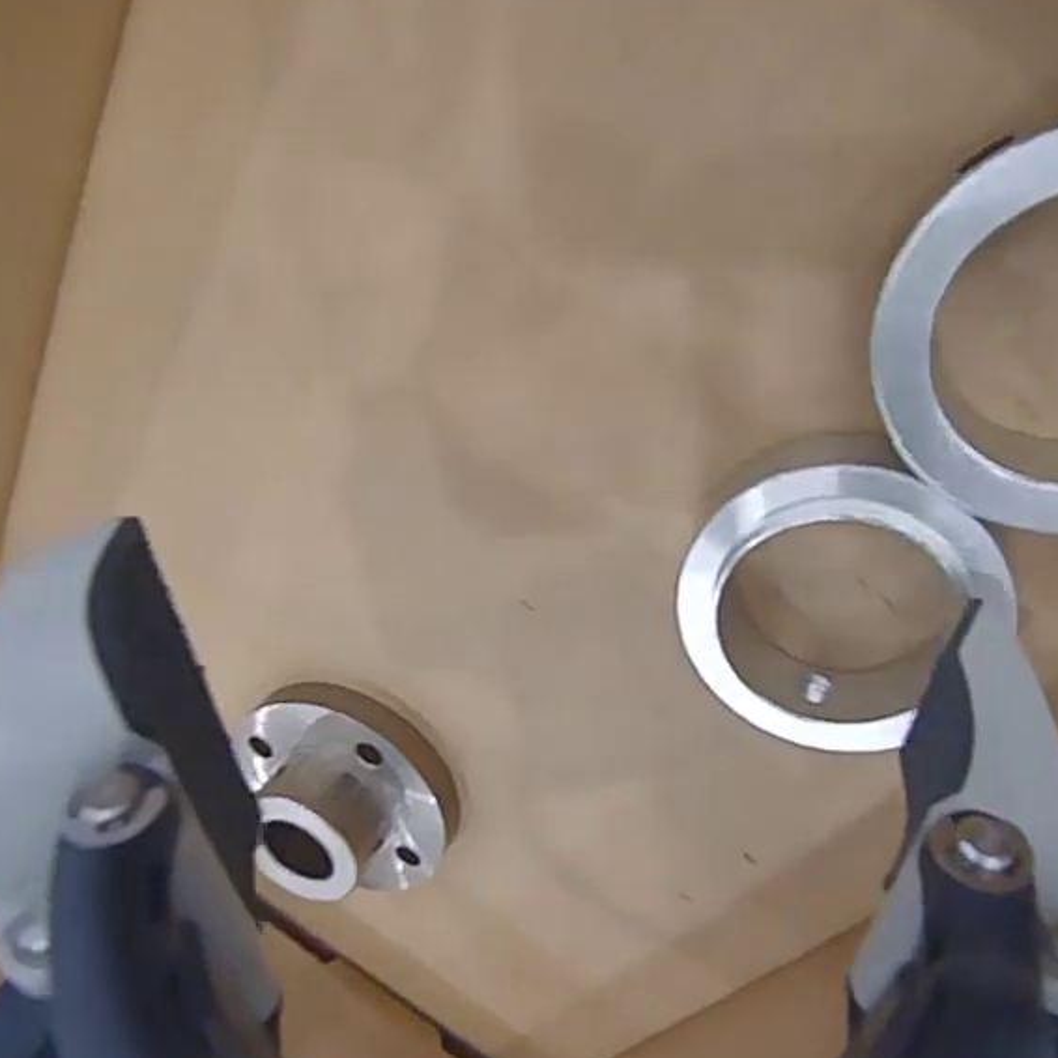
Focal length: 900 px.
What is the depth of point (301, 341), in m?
0.155
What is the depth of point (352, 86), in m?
0.131
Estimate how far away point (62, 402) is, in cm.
18.3
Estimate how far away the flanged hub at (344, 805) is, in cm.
19.3
